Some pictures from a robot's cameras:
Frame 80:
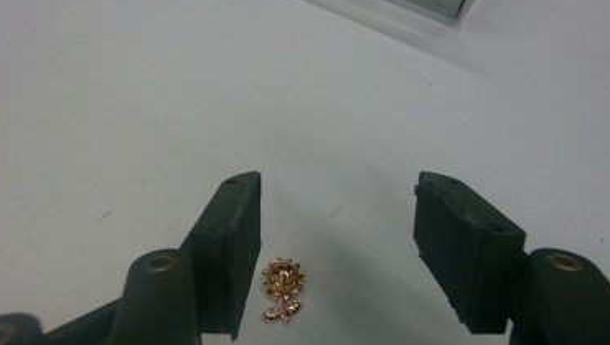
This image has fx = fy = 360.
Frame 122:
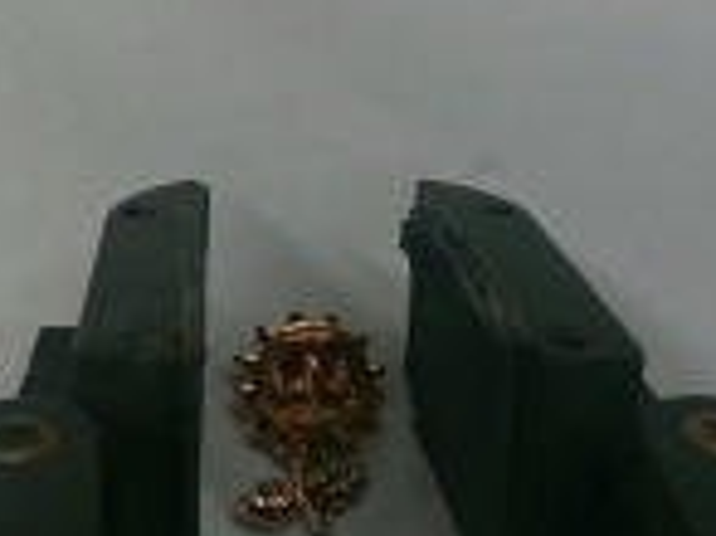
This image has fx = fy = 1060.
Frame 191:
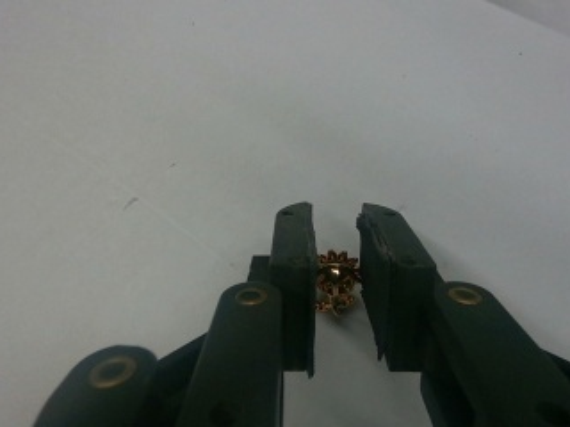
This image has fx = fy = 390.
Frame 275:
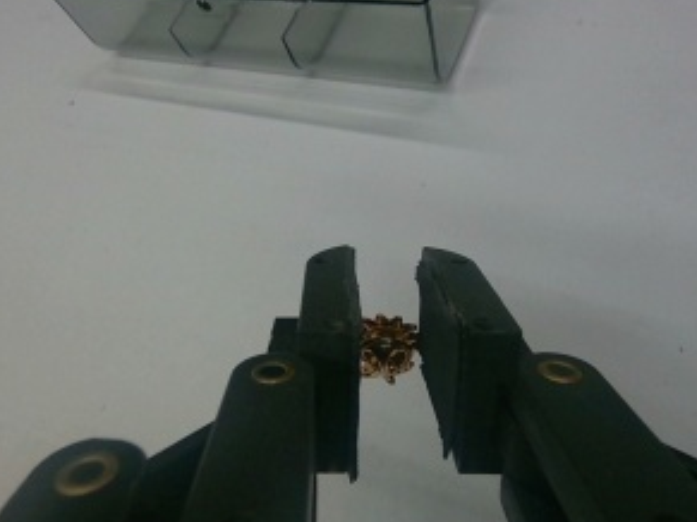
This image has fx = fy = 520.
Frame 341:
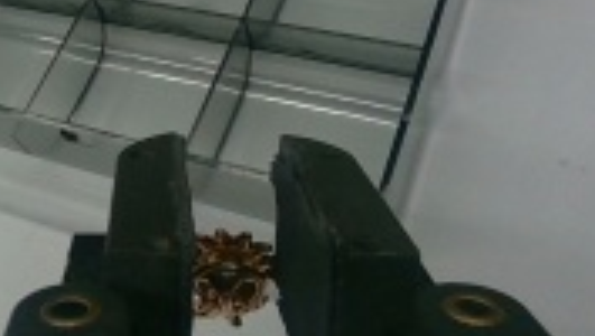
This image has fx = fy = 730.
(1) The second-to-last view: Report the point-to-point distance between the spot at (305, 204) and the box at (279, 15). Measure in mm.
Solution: 71
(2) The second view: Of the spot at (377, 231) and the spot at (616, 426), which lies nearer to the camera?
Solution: spot at (616, 426)
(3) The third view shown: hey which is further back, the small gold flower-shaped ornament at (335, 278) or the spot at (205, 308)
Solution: spot at (205, 308)
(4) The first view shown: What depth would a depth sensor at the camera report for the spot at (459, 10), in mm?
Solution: 179
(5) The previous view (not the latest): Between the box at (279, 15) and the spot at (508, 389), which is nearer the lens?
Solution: spot at (508, 389)
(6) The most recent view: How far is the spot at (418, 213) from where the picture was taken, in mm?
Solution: 227
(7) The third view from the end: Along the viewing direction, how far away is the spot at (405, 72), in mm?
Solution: 145
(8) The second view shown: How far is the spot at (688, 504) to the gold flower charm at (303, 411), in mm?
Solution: 49
